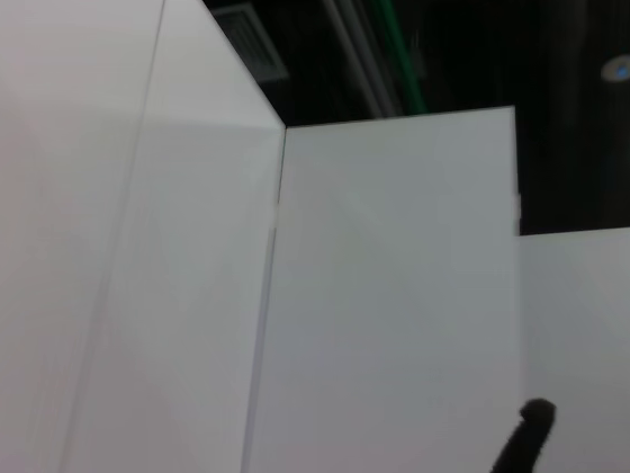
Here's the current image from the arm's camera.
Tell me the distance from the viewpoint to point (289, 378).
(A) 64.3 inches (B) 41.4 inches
(B) 41.4 inches
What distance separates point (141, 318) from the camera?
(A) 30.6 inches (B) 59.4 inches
(A) 30.6 inches
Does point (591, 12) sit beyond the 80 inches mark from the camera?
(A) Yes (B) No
(A) Yes
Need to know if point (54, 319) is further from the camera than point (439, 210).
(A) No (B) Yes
(A) No
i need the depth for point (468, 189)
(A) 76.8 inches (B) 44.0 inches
(B) 44.0 inches
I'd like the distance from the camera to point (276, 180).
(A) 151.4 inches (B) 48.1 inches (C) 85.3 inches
(B) 48.1 inches
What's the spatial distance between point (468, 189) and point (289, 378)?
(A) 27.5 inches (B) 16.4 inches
(B) 16.4 inches
